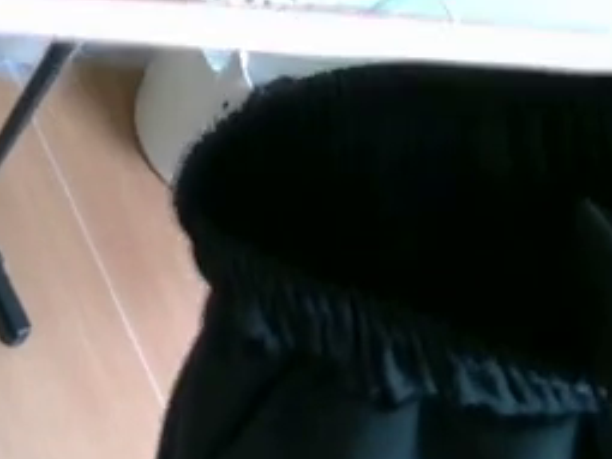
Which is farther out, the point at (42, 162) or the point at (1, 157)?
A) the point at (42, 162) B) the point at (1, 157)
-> A
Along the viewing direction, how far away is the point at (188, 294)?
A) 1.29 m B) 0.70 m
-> A
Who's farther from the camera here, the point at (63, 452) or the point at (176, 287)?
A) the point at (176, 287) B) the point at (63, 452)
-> A
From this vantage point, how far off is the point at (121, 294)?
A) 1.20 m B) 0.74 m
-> A
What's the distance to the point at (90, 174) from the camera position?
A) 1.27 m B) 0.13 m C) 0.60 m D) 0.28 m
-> A
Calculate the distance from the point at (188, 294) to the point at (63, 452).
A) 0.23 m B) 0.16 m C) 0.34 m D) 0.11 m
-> C
